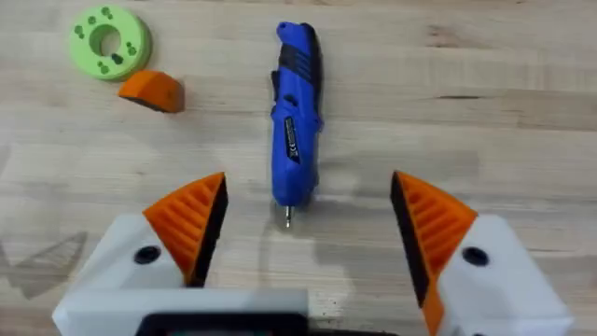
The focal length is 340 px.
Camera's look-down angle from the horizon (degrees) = 87
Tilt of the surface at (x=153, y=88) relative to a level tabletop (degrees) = 83
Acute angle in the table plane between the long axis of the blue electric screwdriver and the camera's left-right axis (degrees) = 90
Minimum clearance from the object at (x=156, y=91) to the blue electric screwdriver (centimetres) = 11
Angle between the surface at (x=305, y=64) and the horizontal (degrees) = 11
